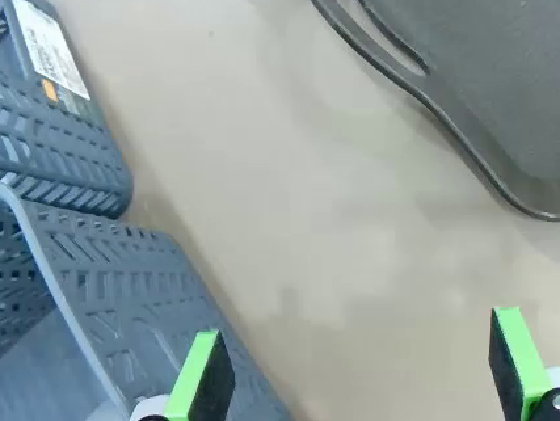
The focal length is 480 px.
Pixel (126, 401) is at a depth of 14 centimeters.
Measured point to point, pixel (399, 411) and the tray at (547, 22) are 23 centimeters apart.
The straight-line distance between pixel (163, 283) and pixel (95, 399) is 12 centimeters.
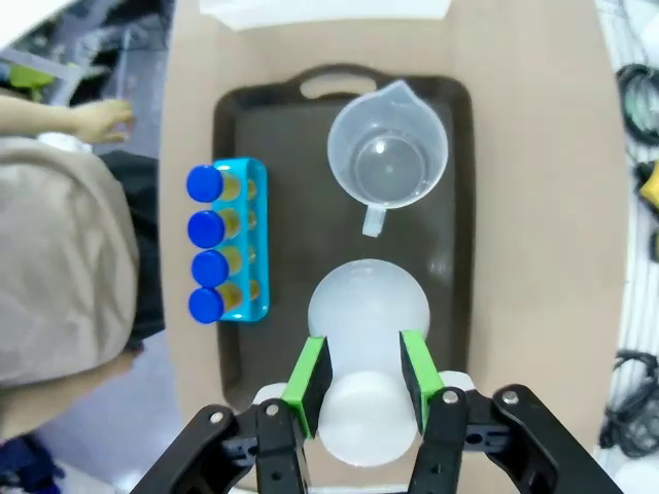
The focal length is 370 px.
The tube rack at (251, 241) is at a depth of 40 centimeters.
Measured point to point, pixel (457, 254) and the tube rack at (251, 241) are 22 centimeters apart.
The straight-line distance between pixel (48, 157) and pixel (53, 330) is 22 centimeters.
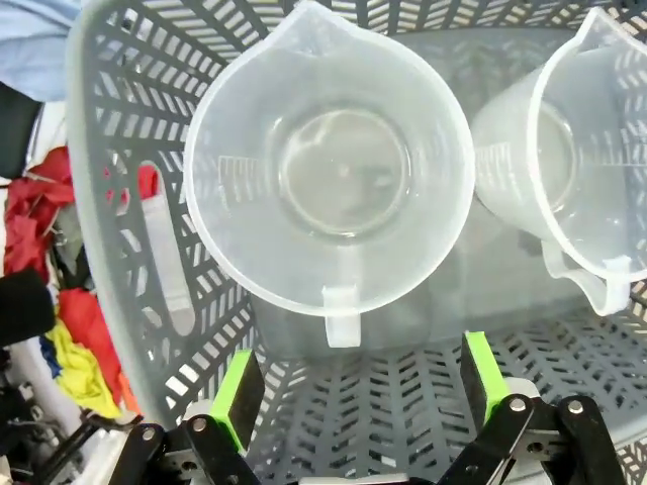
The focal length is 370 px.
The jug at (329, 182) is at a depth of 23 centimeters.
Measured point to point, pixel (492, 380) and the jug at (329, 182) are 16 centimeters apart.
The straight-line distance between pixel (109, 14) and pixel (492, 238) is 24 centimeters.
